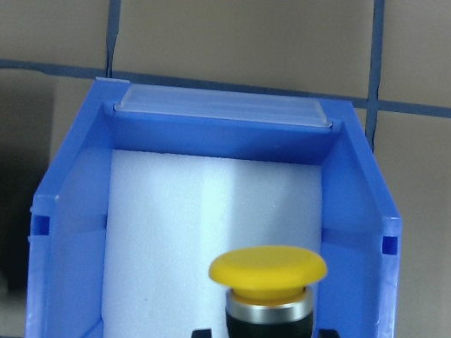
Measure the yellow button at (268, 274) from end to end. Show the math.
Real span ≈ 4.3 cm
Endpoints: (209, 274), (325, 274)
Apparent span = 325 - 209 = 116 px
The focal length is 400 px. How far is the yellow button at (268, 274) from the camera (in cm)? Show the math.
Depth = focal length * real span / apparent span = 400 * 4.3 / 116 = 14.8 cm
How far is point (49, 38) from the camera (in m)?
0.352
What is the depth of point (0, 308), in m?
0.346
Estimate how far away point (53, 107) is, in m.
0.351
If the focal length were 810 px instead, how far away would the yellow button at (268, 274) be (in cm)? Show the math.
Depth = focal length * real span / apparent span = 810 * 4.3 / 116 = 30.0 cm
